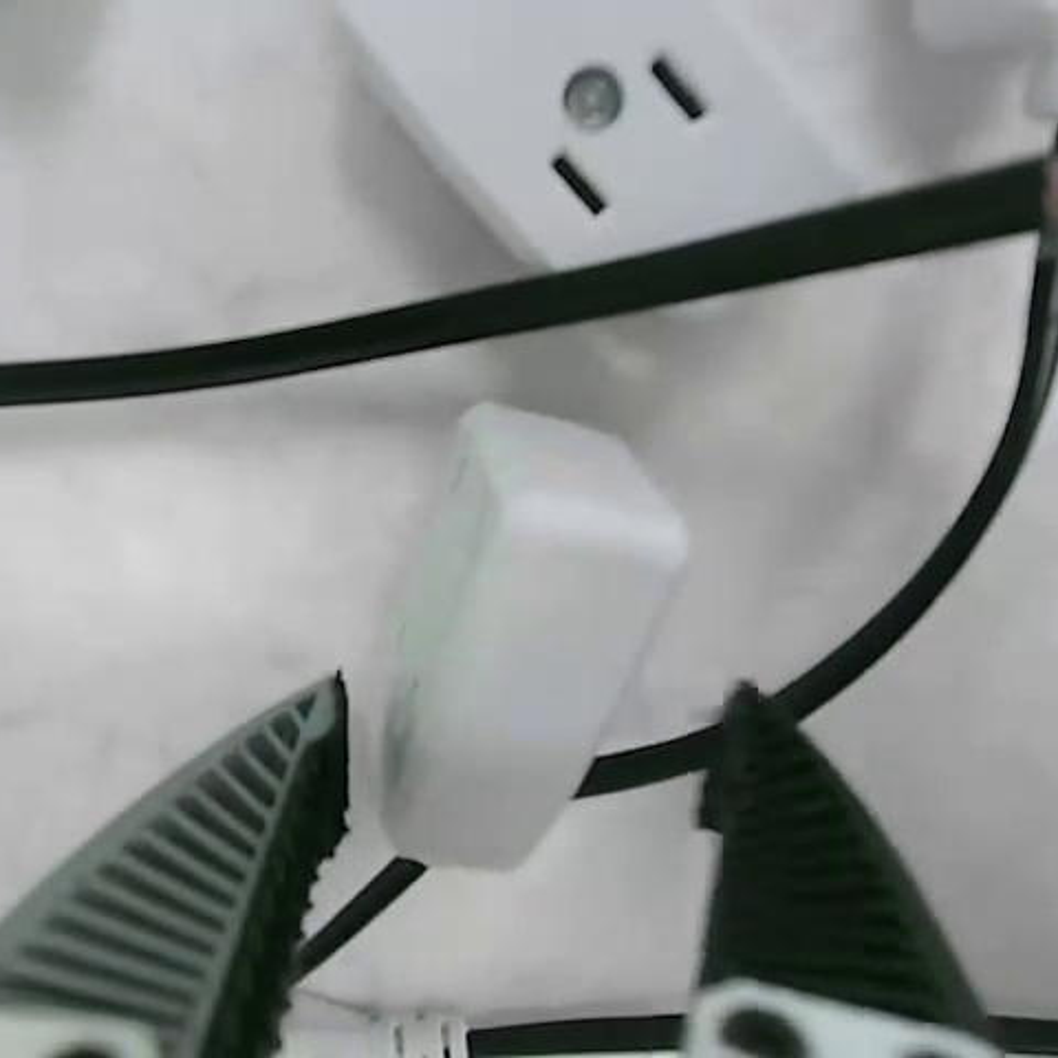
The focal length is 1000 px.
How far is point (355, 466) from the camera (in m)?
0.112
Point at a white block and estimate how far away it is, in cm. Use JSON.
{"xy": [538, 554], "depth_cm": 8.9}
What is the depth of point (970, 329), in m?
0.106
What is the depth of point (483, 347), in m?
0.107
